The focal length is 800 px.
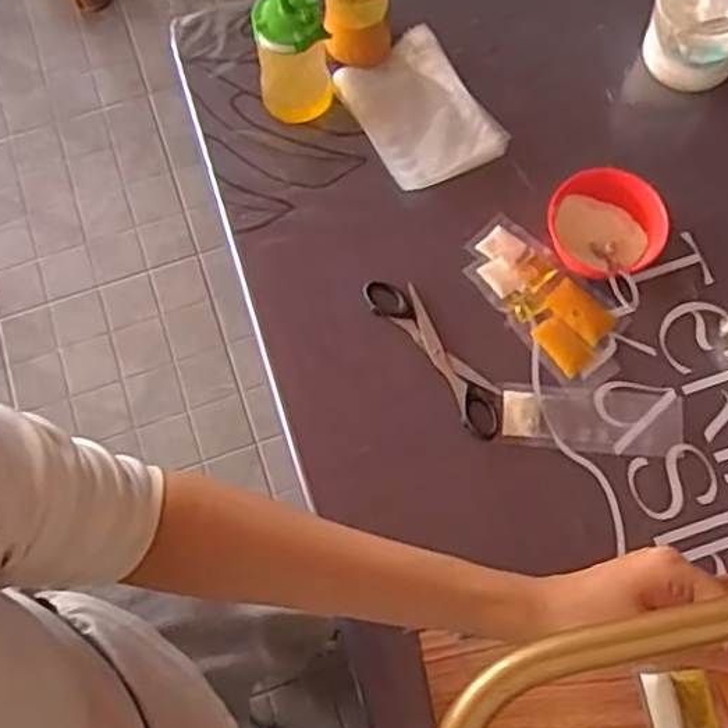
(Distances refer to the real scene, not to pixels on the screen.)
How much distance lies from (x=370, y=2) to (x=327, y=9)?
0.041 meters

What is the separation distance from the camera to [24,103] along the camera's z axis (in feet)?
5.581

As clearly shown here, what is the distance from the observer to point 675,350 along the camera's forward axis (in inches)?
27.84

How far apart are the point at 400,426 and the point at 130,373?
0.930m

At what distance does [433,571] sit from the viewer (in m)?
0.396

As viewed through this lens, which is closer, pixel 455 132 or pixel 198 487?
pixel 198 487

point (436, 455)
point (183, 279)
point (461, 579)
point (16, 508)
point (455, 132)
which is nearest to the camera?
point (16, 508)

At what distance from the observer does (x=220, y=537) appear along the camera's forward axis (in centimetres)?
40.7

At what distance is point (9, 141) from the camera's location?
1.649 metres

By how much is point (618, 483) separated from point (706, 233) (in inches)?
10.23

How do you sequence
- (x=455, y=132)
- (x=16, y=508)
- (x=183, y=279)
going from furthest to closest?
(x=183, y=279)
(x=455, y=132)
(x=16, y=508)

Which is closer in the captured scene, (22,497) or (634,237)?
(22,497)

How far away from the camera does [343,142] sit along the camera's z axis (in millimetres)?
778

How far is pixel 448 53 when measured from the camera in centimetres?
81.8

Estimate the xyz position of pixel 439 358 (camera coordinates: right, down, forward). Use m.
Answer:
(0.067, -0.006, 0.704)

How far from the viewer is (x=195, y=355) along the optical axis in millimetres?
1490

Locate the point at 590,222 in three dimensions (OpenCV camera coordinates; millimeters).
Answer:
(204, -128, 710)

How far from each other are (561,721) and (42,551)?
0.343 metres

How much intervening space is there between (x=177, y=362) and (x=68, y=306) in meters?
0.243

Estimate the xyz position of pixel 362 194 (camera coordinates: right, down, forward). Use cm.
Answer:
(-0.1, -16.2, 75.8)

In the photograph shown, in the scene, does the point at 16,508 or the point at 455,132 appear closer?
the point at 16,508

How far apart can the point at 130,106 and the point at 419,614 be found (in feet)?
4.917

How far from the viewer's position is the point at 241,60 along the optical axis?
2.649 ft
